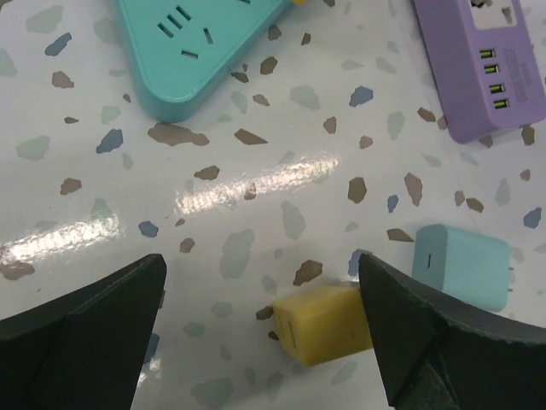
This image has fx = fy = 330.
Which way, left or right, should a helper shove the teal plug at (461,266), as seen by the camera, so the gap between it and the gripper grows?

right

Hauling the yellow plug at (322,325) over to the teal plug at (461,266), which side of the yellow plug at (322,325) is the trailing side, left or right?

left

